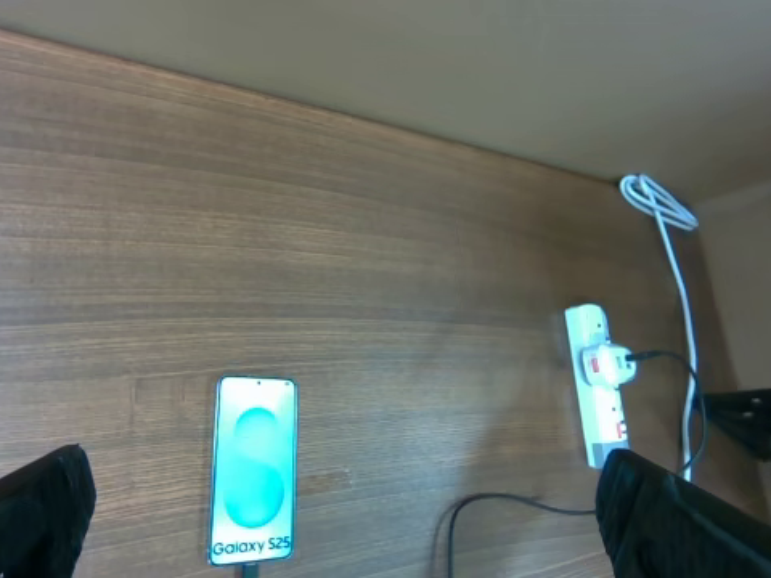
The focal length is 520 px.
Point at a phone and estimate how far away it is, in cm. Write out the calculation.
Location: (257, 400)
Edge pixels: (212, 469), (295, 473)
Span in the image = √((295 - 212)² + (473 - 469)²) = 83 px
Actual span ≈ 7.0 cm
Depth = focal length · actual span / span in the image = 520 · 7.0 / 83 = 43.9 cm
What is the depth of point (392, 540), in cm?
48.2
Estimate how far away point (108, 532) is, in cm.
37.1
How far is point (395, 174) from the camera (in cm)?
60.0
